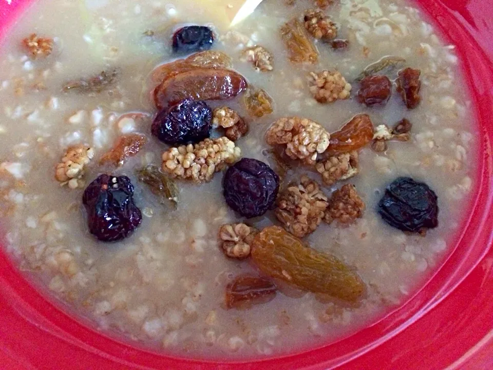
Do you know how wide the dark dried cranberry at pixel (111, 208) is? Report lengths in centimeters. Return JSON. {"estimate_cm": 1.5}
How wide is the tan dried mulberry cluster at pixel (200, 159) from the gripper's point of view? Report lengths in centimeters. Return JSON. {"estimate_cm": 0.9}
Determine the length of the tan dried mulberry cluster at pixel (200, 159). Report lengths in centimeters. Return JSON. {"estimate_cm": 1.8}
